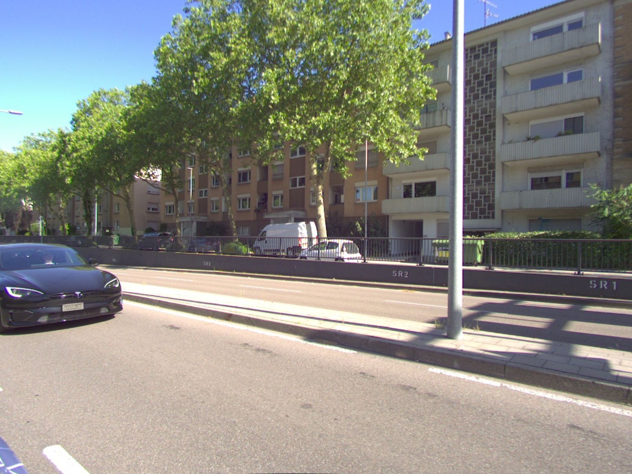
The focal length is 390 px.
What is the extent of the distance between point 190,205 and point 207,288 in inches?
1247

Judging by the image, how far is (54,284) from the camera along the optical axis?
23.1 feet

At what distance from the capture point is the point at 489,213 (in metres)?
25.6

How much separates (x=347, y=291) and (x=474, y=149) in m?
17.2

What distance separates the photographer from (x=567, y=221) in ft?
75.5

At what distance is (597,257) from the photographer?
63.3 feet

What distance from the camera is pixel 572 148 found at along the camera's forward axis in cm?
2166

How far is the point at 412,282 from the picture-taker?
14503 millimetres

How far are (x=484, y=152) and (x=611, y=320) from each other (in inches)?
807

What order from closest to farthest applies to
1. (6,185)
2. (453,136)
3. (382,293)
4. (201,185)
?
(453,136) → (382,293) → (201,185) → (6,185)

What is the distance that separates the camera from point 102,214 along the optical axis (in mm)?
62191

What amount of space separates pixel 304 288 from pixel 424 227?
22380mm

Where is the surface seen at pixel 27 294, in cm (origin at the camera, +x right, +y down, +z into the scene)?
(-503, 97, 662)

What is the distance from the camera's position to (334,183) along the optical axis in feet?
109

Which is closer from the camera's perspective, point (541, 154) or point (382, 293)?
point (382, 293)

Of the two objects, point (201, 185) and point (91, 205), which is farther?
point (91, 205)

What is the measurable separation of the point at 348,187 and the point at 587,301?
2255 centimetres

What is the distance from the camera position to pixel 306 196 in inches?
1382

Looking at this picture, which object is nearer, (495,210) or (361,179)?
(495,210)

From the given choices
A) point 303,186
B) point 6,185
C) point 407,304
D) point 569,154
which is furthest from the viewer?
point 6,185

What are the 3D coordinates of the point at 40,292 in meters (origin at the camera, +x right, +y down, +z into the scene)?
(-4.95, 0.97, 6.83)

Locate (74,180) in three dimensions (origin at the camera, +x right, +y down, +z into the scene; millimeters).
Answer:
(-24823, -5613, 39242)

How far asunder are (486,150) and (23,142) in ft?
195
